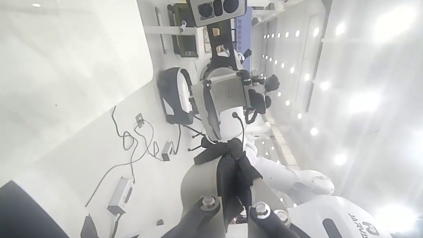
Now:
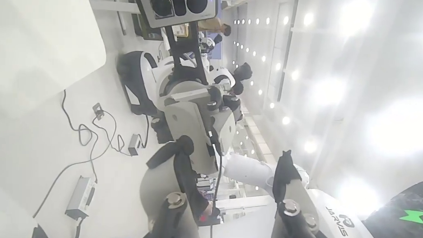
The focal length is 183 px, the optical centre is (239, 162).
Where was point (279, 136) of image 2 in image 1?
[306, 147]
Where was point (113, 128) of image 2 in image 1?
[151, 135]
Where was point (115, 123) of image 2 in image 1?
[153, 131]
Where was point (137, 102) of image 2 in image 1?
[172, 113]
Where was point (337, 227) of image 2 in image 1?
[359, 233]
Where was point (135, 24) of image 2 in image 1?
[174, 44]
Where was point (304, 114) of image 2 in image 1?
[335, 124]
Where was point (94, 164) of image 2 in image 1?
[133, 167]
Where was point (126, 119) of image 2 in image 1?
[162, 128]
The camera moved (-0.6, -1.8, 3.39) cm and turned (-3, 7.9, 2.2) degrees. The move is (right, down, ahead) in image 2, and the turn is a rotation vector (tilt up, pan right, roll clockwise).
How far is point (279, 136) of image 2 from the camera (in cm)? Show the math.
Match in image 1: (306, 147)
Lens distortion: small
With the camera's turn undone = (306, 147) rotated by (3, -7.9, -2.2) degrees = (278, 136)
Parallax in x = 278 − 279 = -1 px, too small to triangulate
Depth by eye ≈ 645.6 cm
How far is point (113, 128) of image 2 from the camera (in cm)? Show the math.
Match in image 1: (151, 135)
Lens distortion: small
With the camera's turn undone = (151, 135) rotated by (3, -7.9, -2.2) degrees = (115, 127)
Parallax in x = 115 − 113 = 2 px, too small to triangulate
Depth by eye ≈ 178.3 cm
